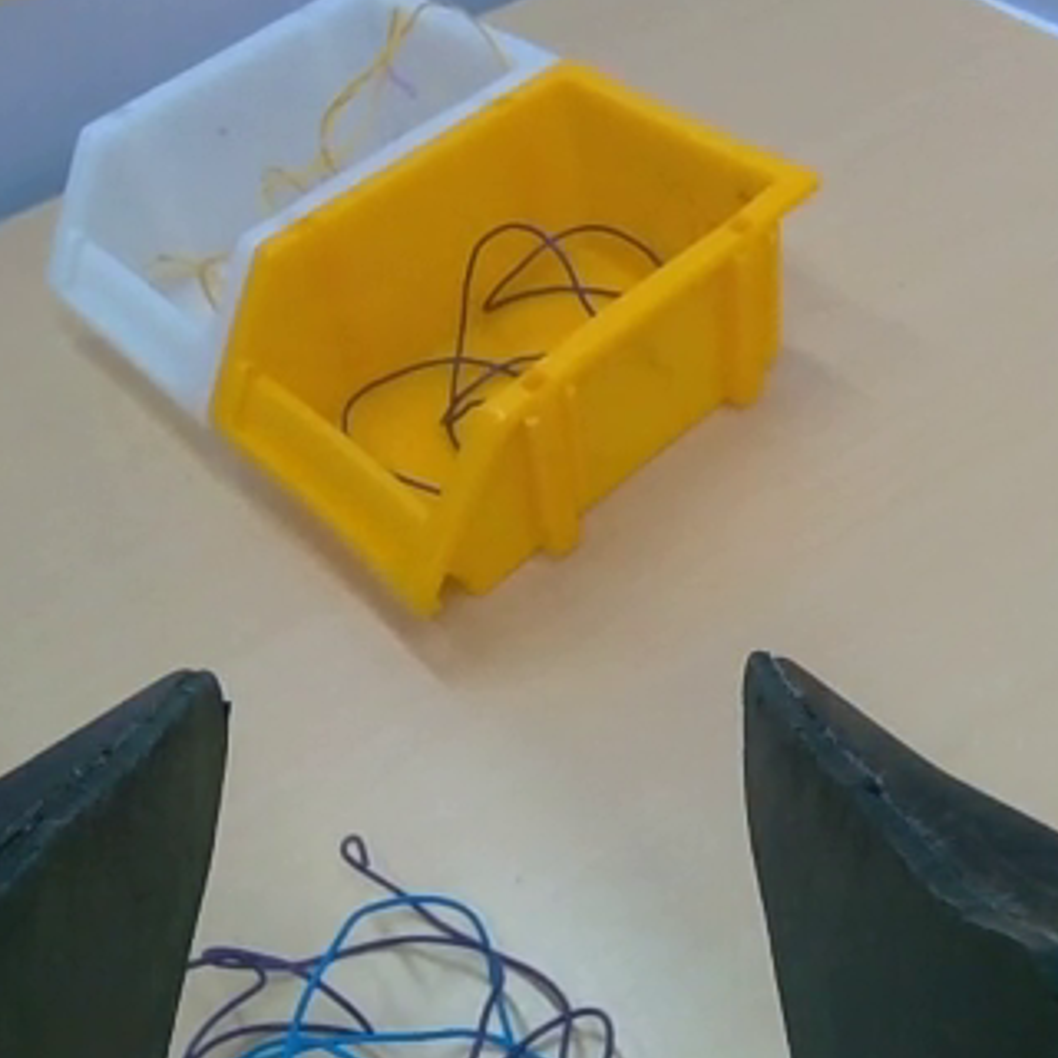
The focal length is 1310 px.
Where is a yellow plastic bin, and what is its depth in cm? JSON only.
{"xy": [477, 335], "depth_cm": 49.0}
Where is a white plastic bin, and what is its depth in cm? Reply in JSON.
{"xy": [183, 176], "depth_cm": 49.7}
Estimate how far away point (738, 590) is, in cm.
40.3
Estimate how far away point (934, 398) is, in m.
0.45
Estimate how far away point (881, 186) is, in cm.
52.5
